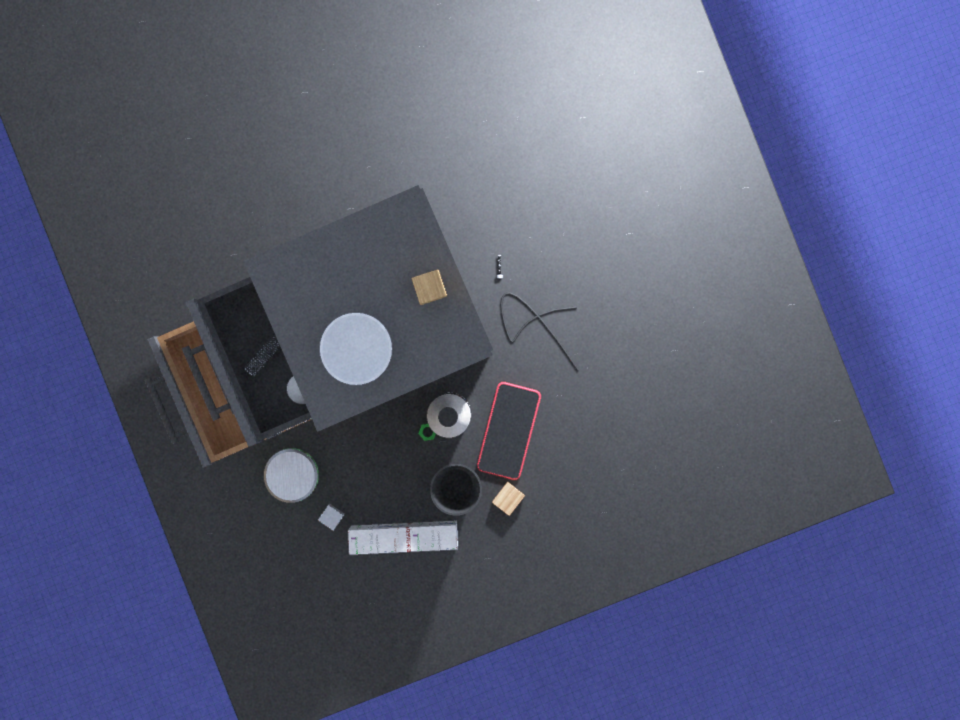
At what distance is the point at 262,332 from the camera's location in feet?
9.24

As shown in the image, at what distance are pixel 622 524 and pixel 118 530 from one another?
1300 mm

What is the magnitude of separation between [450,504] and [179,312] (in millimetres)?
532

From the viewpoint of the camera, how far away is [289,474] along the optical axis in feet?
10.71

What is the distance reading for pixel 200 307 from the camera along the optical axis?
2735 mm

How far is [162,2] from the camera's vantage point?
3.30 m

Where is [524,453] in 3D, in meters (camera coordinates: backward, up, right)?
(-3.291, -0.149, 0.071)

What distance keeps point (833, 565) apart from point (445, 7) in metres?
1.52

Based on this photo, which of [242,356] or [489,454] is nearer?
[242,356]

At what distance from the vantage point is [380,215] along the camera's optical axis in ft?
8.87

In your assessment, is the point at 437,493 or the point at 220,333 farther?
the point at 437,493

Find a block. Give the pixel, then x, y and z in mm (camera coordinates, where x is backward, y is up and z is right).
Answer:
[331,517], at (-3270, -250, -236)

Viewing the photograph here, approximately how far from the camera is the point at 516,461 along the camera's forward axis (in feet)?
10.80

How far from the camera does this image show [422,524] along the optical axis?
10.679 feet

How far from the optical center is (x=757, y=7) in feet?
13.67

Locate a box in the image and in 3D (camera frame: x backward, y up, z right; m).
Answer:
(403, 537), at (-3.214, -0.277, -0.119)

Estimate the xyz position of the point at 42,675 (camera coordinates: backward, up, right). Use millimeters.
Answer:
(-4173, -639, -886)

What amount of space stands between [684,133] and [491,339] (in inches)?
17.78
